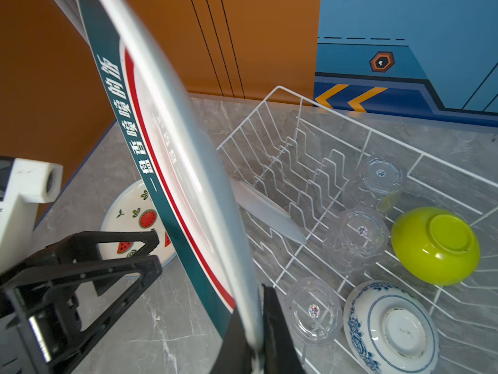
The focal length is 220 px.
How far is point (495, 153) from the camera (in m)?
0.433
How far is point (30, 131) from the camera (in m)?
0.522
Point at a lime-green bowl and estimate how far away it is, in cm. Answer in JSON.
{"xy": [435, 244], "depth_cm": 29.7}
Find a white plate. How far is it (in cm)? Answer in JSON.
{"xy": [131, 215], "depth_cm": 47.1}
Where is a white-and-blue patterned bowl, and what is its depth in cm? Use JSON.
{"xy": [390, 330], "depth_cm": 26.3}
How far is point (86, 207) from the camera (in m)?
0.528
